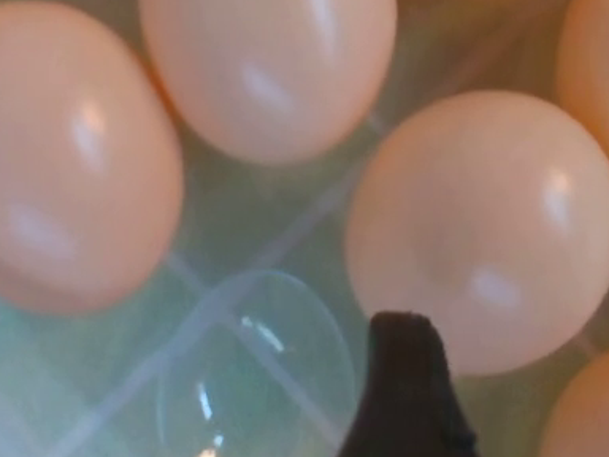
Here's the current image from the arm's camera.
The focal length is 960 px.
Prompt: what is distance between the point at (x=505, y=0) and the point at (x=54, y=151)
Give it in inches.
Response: 3.6 inches

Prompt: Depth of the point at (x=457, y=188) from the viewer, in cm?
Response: 15.2 centimetres

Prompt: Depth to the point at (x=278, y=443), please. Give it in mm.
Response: 200 millimetres

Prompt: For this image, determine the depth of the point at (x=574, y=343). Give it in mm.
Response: 191 millimetres

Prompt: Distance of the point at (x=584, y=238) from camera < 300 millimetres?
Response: yep

